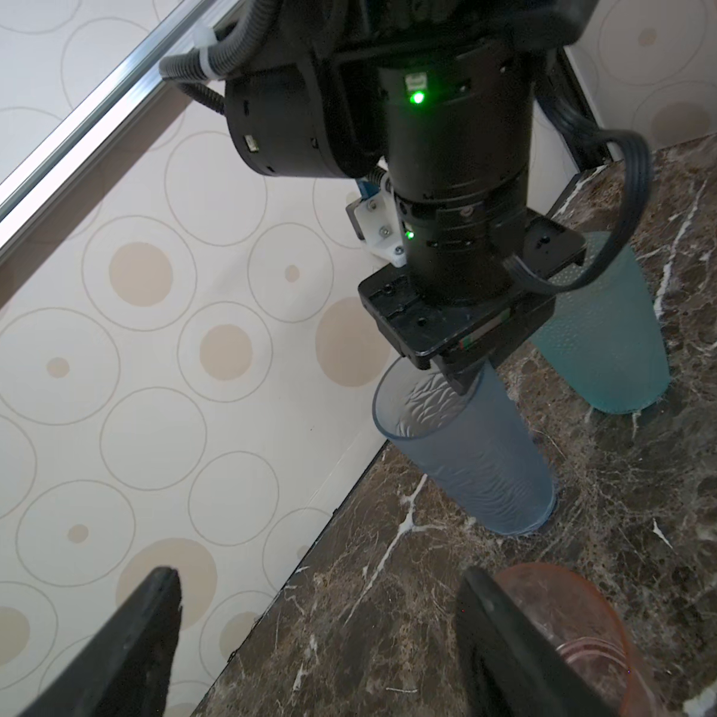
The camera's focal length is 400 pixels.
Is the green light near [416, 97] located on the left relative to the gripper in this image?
no
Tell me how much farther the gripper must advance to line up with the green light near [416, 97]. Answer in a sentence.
Along the gripper's pointing direction, the green light near [416, 97] lies ahead of the fingertips by 9.4 centimetres.
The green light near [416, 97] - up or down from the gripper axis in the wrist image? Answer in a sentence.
In the wrist camera frame, the gripper points at the green light near [416, 97] by going up.
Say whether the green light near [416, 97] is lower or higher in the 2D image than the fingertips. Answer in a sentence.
In the 2D image, the green light near [416, 97] appears higher than the fingertips.
